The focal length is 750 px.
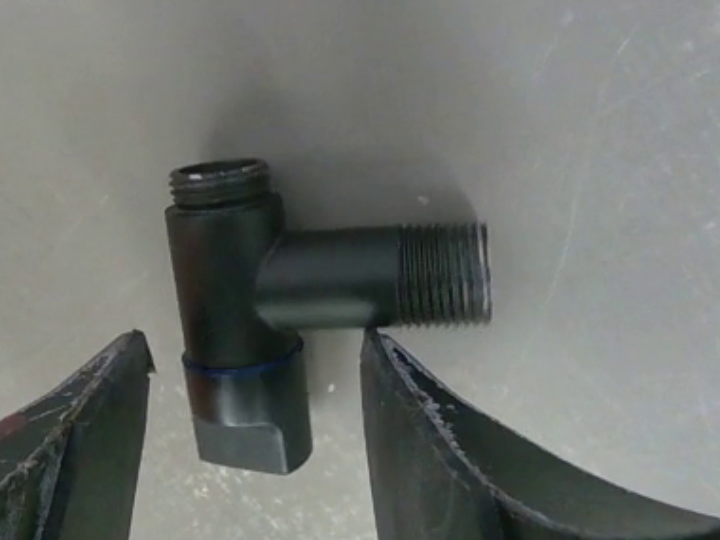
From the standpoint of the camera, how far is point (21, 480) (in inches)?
2.94

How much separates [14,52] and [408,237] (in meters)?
0.096

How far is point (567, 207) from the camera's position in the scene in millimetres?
148

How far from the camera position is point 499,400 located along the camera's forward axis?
0.538ft

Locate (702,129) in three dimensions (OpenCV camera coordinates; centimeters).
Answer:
(6.1, -2.5, 14.0)

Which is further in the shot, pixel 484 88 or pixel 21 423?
pixel 484 88

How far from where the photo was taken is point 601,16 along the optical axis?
13.6cm

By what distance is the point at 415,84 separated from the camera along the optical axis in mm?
145

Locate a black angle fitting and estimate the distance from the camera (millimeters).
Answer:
(228, 298), 139 millimeters

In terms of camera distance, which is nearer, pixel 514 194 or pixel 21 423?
pixel 21 423

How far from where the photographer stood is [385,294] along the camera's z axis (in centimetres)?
13.7

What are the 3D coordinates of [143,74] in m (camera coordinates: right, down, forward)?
(-0.046, -0.041, 0.152)

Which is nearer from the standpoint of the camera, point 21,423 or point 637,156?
point 21,423

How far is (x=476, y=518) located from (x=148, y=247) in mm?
113

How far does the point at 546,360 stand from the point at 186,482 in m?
0.093

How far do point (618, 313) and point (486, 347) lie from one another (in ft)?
0.088

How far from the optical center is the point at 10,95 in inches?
6.23

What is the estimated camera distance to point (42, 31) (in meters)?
0.152
